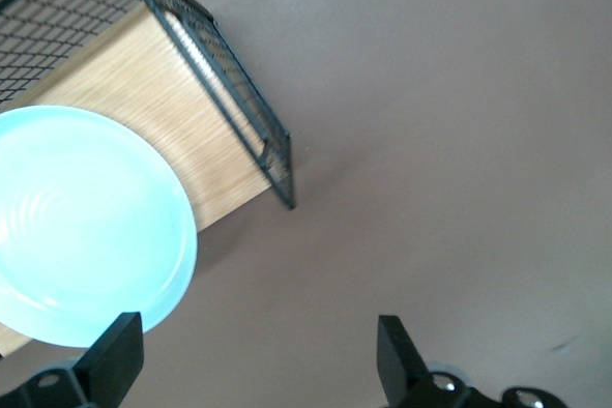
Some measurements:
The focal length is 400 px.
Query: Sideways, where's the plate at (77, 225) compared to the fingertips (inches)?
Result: Left by 6 in
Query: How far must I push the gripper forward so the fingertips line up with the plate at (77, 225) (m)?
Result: 0.14 m
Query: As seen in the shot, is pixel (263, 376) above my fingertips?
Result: No
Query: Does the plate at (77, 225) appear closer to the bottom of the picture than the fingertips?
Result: No
